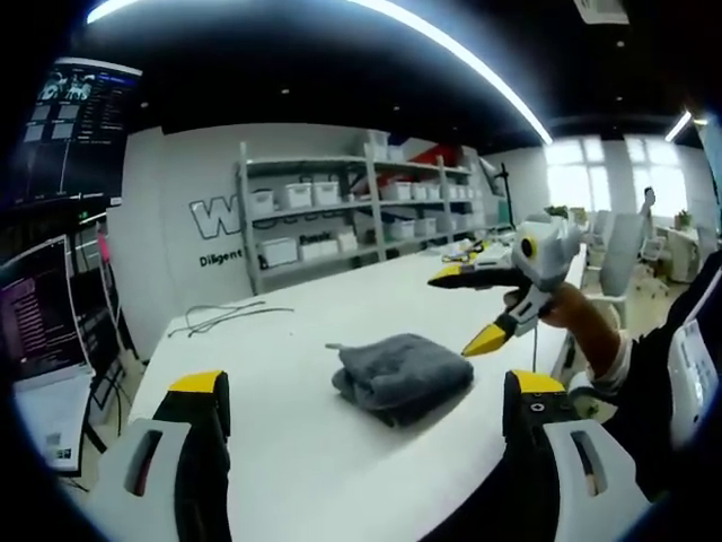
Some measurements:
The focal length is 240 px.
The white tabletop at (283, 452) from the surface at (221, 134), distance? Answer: 3.230 meters
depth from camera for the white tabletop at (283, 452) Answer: 0.247 meters
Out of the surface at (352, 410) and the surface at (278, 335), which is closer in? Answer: the surface at (352, 410)
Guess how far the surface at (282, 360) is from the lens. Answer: 0.508 meters
